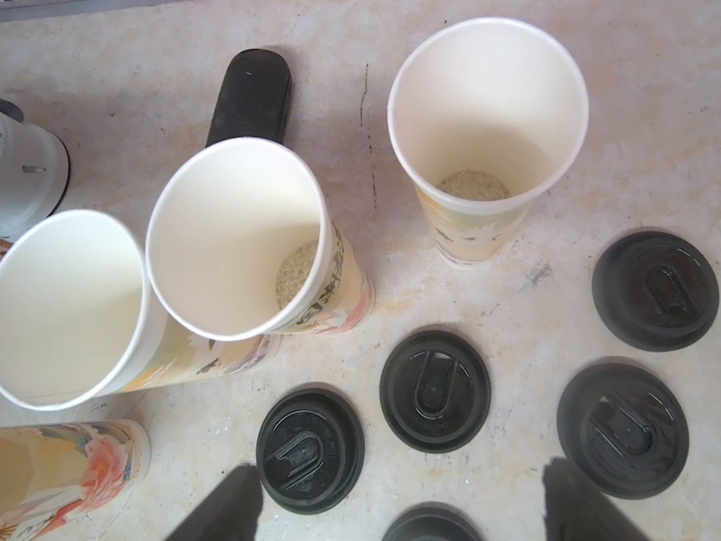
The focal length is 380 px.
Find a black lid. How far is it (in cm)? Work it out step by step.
Pixel: (433, 386)
Opposite edges: (379, 391), (489, 391)
Apparent span = 489 - 379 = 110 px
Actual span: about 8.7 cm
Distance from the camera = focal length * actual span / apparent span = 380 * 8.7 / 110 = 30.1 cm
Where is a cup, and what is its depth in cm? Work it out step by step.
Pixel: (474, 65)
Opposite edges: (450, 27), (529, 206)
Apparent span = sqrt((529 - 450)^2 + (206 - 27)^2) = 196 px
Actual span: about 9.0 cm
Distance from the camera = focal length * actual span / apparent span = 380 * 9.0 / 196 = 17.4 cm
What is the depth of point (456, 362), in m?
0.30
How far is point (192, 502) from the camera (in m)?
0.32
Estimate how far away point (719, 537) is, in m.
0.27
